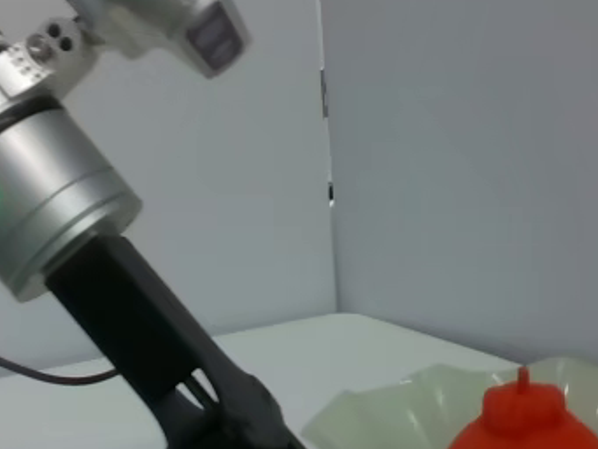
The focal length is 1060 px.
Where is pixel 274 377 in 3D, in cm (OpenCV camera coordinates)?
(-1.9, 11.8, 80.8)

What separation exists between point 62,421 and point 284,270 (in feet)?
1.011

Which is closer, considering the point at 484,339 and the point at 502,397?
the point at 502,397

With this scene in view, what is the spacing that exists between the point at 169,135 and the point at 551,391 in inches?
19.97

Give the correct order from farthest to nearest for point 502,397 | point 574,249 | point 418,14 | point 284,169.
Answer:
point 284,169
point 418,14
point 574,249
point 502,397

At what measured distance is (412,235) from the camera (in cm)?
90.2

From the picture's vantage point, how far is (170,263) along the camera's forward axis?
3.045ft

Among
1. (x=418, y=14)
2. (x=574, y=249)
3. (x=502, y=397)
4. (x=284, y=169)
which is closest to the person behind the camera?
(x=502, y=397)

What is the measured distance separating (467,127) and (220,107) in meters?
0.229

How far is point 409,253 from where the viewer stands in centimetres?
91.1

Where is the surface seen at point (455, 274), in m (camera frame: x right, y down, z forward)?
(0.127, 0.041, 0.863)

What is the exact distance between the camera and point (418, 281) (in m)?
0.907

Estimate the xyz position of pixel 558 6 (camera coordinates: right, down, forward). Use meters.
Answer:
(0.173, -0.145, 0.724)

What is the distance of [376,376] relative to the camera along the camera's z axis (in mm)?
796

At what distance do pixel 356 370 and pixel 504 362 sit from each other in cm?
11.3

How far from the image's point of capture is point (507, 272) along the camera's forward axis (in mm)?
808

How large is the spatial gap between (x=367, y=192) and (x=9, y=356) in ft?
1.113

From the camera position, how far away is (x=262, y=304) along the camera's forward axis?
978 millimetres

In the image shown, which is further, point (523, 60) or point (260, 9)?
point (260, 9)

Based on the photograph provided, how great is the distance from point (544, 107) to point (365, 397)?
287 mm

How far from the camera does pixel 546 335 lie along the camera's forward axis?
78.4 cm

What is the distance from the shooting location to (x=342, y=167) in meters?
0.976
